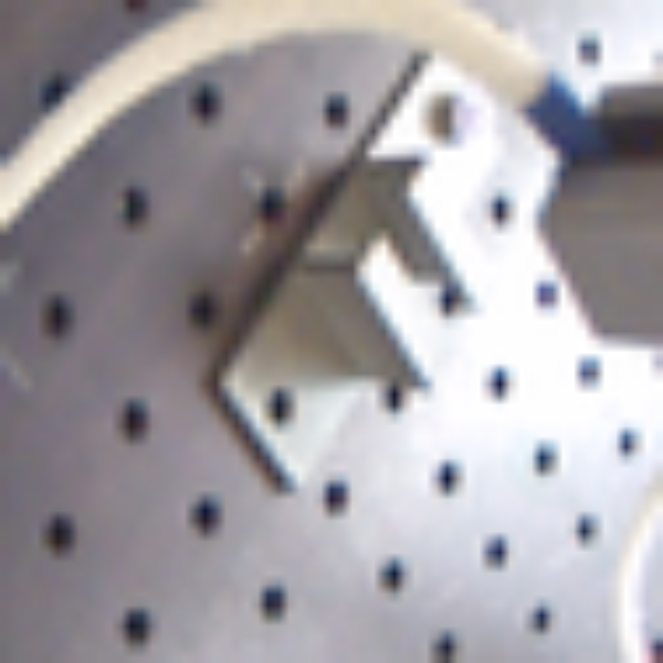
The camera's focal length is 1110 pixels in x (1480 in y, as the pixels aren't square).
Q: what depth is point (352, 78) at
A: 26.3 cm
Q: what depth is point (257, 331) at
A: 24.7 cm
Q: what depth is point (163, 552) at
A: 24.1 cm
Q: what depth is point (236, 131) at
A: 24.6 cm
